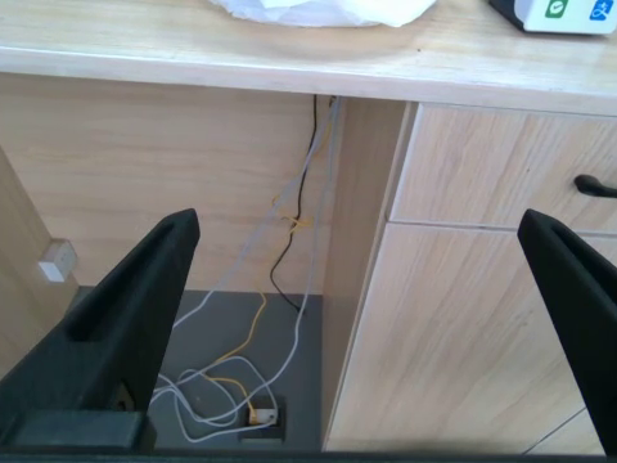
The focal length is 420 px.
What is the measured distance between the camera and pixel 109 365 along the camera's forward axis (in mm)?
78

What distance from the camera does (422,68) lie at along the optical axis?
1.038 ft

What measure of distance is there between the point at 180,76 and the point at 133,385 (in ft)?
0.866

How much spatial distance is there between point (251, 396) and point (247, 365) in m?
0.082

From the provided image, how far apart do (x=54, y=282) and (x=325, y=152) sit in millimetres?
789

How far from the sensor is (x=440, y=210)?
394 mm

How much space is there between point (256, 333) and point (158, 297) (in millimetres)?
1112

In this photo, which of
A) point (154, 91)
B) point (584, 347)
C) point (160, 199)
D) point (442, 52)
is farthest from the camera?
point (160, 199)

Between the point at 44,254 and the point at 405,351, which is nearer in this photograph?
the point at 405,351

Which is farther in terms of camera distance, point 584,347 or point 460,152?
point 460,152

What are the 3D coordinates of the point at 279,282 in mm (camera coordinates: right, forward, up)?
(-78, 1224, -147)

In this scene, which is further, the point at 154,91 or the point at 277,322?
the point at 277,322

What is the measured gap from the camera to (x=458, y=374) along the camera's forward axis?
24.88 inches

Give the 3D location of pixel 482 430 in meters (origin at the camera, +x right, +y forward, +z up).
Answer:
(0.334, 0.786, -0.379)

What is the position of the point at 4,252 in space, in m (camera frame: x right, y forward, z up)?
(-0.655, 0.957, -0.046)

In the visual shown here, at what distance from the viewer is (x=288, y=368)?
1.117 metres

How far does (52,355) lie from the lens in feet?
0.256

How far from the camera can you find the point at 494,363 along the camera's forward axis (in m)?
0.603

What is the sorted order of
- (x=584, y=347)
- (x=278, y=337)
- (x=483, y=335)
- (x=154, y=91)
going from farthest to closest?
(x=278, y=337), (x=154, y=91), (x=483, y=335), (x=584, y=347)

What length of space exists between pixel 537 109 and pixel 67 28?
362mm

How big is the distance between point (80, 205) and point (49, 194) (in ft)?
0.220

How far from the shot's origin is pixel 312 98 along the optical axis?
0.818m

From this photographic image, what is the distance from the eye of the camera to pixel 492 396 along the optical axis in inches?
26.82
